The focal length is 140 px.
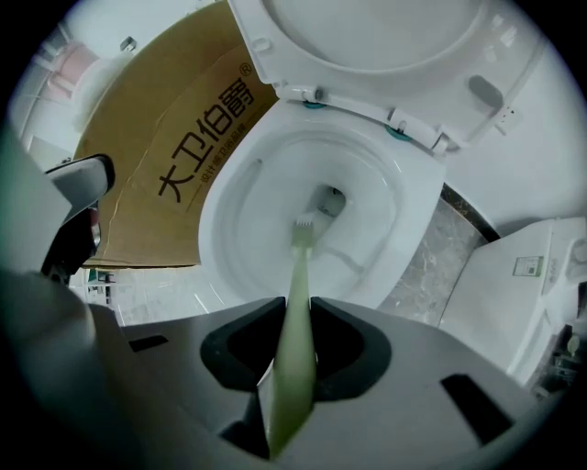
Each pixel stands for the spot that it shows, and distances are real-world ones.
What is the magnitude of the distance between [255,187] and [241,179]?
4.8cm

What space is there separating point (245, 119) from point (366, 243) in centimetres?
43.1

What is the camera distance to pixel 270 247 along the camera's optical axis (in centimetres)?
32.8

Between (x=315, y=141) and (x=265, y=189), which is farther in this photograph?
(x=265, y=189)

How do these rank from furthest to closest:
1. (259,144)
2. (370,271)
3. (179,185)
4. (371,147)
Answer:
1. (179,185)
2. (259,144)
3. (371,147)
4. (370,271)

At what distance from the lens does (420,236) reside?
0.486ft

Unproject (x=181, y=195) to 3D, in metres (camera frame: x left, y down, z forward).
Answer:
(0.295, -0.093, 0.290)

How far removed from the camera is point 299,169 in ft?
1.110

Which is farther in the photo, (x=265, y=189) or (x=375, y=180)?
(x=265, y=189)

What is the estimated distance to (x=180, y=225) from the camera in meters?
0.329

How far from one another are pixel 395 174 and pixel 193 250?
0.579m

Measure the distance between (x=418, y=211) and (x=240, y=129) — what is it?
1.442 feet

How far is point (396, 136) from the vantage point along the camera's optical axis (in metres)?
0.165

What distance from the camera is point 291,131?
0.803 ft

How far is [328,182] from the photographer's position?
0.361 m

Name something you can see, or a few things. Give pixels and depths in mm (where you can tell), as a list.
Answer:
- handle (293, 313)
- inner bowl wall (233, 217): 286 mm

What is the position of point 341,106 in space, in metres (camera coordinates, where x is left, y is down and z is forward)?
(-0.079, -0.215, 0.185)

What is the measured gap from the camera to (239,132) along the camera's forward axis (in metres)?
0.320
